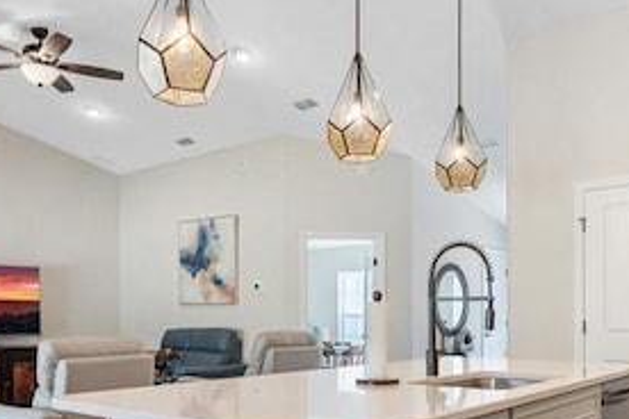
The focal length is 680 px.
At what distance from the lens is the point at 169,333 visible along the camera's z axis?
340 inches

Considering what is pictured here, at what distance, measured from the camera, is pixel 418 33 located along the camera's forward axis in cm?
563

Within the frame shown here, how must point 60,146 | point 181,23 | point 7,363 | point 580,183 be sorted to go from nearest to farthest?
point 181,23
point 580,183
point 7,363
point 60,146

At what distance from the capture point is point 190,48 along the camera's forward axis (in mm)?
2443

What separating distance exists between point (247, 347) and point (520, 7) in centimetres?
493

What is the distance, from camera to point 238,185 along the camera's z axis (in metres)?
8.57

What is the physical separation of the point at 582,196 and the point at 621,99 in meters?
0.68

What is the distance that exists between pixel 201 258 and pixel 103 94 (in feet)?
7.51

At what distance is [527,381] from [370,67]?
4.03 metres

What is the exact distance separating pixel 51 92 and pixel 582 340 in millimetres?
5964

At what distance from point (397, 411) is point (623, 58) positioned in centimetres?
387

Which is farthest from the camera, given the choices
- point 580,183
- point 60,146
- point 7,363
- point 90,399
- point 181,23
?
point 60,146

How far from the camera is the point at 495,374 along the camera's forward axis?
9.25 feet

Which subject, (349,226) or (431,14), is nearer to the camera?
(431,14)

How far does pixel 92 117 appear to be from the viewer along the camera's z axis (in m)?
8.18

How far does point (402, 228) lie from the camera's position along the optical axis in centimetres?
831

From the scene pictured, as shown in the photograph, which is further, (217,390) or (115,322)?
(115,322)

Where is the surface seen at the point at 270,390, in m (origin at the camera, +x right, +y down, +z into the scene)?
(-0.15, 0.60, 2.20)

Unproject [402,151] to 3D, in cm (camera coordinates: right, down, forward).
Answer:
(103, -63, 816)

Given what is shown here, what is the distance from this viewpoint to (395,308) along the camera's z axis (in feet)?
26.5

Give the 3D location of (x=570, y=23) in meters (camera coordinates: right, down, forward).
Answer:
(1.80, -1.26, 4.99)

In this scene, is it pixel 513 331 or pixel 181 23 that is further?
pixel 513 331

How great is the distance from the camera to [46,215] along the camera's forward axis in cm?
888
